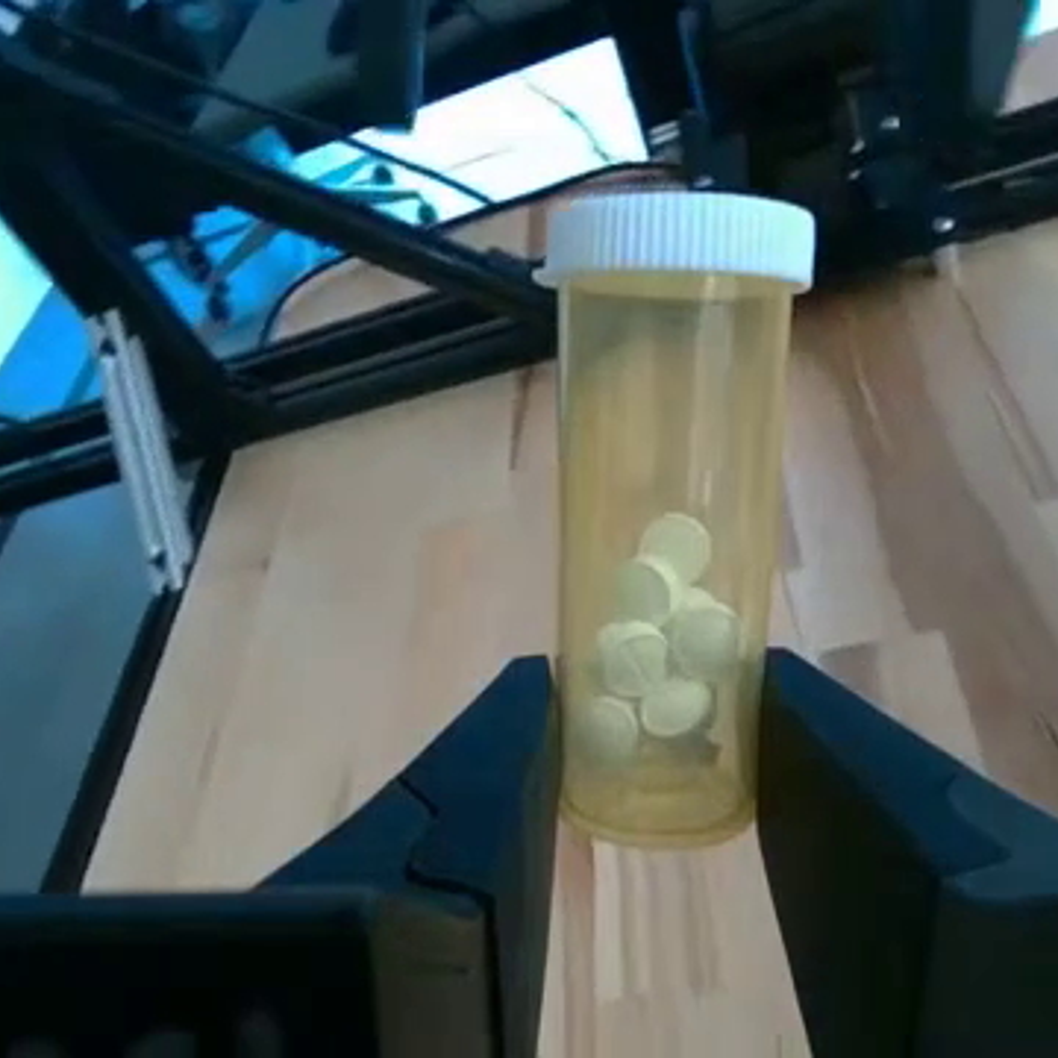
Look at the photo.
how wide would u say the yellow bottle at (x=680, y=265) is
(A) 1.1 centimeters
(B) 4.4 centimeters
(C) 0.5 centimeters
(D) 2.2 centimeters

(D) 2.2 centimeters

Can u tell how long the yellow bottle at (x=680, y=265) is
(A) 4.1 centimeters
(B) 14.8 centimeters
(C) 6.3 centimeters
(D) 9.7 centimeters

(C) 6.3 centimeters

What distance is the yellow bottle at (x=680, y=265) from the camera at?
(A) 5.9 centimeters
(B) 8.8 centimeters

(B) 8.8 centimeters

